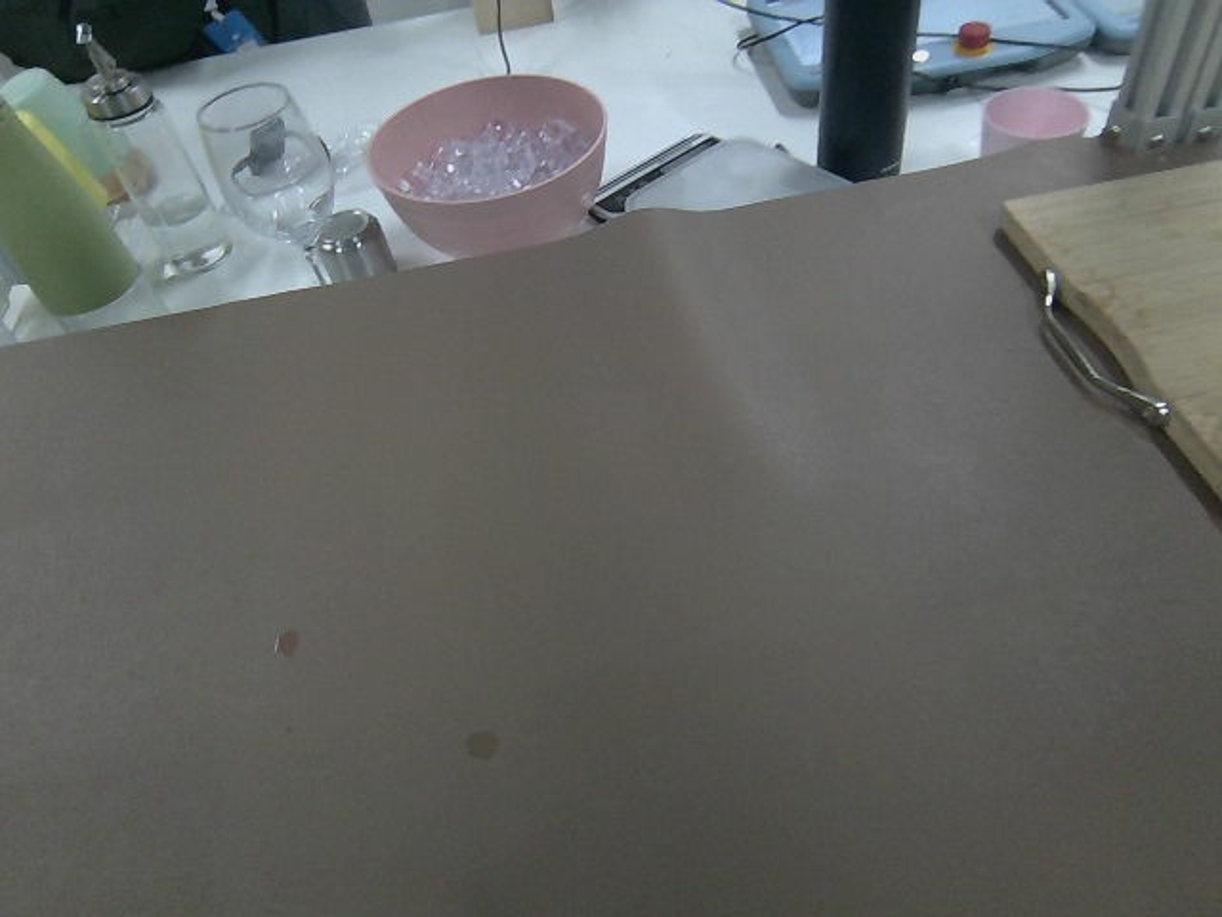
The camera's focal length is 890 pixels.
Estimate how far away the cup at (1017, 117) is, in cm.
69.1
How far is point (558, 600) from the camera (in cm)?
41.1
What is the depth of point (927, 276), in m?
0.524
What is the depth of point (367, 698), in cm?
39.0
